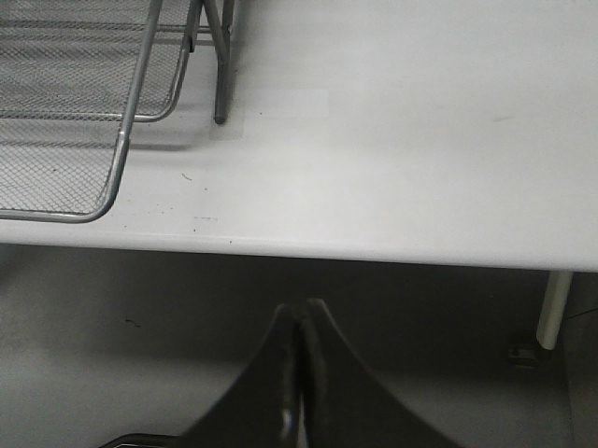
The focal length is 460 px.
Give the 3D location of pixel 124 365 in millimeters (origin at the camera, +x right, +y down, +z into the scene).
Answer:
(-395, 351, 1069)

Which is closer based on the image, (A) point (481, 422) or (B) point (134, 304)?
(A) point (481, 422)

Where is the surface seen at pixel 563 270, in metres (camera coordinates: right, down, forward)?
(0.204, 0.044, 0.354)

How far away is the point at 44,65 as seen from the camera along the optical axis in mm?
435

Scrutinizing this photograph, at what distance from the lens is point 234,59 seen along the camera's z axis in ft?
1.434

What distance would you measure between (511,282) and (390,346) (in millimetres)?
285

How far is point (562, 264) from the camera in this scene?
351 millimetres

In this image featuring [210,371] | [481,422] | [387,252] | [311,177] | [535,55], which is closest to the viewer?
[387,252]

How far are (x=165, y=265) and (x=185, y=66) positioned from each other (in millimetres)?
806

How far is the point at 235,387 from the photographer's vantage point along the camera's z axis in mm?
76

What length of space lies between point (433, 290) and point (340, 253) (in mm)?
726

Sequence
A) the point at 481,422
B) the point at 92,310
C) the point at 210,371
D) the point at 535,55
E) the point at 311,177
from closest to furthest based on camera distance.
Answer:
the point at 311,177
the point at 535,55
the point at 481,422
the point at 210,371
the point at 92,310

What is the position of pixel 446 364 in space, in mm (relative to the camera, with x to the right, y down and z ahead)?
(319, 321, 983)

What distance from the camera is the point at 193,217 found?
38.1 cm

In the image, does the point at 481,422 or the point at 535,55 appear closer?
the point at 535,55

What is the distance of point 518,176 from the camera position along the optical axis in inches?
14.77

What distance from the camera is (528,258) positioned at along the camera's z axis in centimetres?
35.1

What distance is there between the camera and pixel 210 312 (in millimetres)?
1081

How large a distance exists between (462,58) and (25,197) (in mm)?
405

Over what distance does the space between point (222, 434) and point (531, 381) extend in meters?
1.068

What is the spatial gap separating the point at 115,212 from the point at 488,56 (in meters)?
0.357

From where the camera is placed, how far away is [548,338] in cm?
83.0
